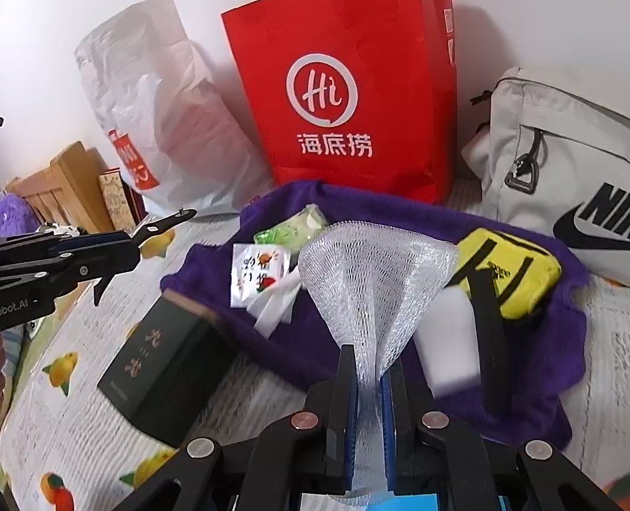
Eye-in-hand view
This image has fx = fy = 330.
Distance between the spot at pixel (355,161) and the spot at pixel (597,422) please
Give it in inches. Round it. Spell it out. fourteen inches
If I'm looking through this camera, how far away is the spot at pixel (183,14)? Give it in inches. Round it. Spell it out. seventeen inches
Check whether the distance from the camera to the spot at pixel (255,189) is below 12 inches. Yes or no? no
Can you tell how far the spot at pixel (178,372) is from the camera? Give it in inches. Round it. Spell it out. nine inches
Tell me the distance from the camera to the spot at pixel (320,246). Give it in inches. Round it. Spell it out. five inches
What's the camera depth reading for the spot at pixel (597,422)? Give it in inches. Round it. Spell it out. six inches
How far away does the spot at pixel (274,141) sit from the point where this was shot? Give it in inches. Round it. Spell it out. sixteen inches
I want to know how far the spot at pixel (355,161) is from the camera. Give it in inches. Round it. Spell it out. fourteen inches
